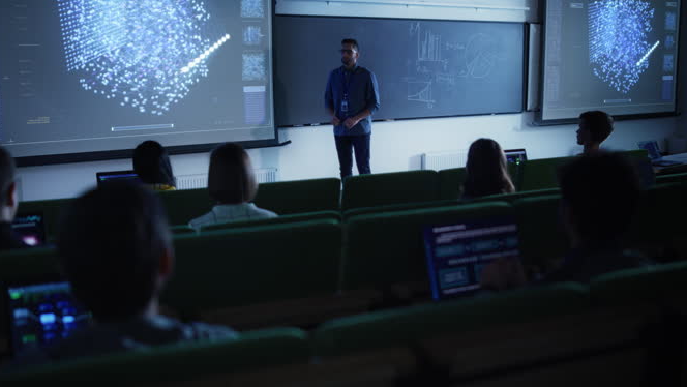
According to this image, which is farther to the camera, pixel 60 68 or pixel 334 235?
pixel 60 68

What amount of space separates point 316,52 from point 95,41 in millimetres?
2194

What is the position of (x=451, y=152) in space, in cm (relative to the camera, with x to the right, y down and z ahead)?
(126, -48, 825)

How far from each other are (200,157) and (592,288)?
5.37 meters

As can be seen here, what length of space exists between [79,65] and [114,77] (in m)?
0.30

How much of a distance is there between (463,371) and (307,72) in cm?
603

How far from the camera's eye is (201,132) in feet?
21.3

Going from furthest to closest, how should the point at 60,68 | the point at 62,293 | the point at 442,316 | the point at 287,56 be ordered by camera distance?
the point at 287,56 > the point at 60,68 > the point at 62,293 > the point at 442,316

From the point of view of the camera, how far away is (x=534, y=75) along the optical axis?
885 cm

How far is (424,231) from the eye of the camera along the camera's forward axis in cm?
264

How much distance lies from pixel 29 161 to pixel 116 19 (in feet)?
4.42

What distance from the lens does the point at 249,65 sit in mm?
6624

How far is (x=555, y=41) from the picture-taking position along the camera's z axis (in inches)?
348

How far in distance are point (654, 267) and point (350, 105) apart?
17.3 ft

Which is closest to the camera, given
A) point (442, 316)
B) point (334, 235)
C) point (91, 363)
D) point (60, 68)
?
point (91, 363)

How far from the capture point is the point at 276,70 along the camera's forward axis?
6.82 metres

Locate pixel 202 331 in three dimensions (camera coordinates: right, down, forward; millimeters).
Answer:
(-284, 278, 1423)

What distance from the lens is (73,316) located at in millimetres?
1918

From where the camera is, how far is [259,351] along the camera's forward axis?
50.2 inches

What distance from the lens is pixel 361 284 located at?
2.72m

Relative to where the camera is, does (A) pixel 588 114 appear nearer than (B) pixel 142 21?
Yes

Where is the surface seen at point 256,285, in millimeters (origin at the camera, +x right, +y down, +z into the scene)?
(-314, 329, 2539)

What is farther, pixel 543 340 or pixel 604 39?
pixel 604 39
